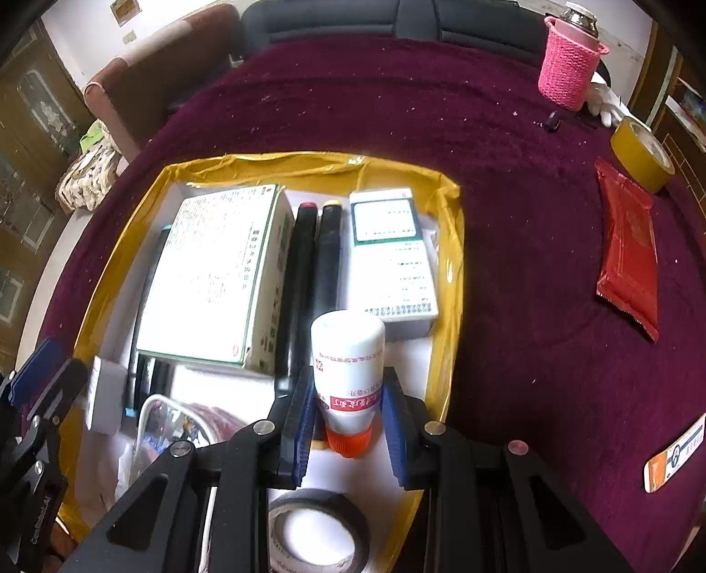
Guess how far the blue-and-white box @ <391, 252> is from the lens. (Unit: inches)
Depth: 5.2 in.
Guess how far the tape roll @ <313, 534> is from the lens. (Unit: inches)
Depth: 4.1 in.
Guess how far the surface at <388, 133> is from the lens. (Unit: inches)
Depth: 9.1 in.
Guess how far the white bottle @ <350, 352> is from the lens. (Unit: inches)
Depth: 3.6 in.
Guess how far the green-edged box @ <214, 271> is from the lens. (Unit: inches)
Depth: 5.0 in.
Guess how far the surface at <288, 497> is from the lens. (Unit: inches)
Depth: 4.2 in.
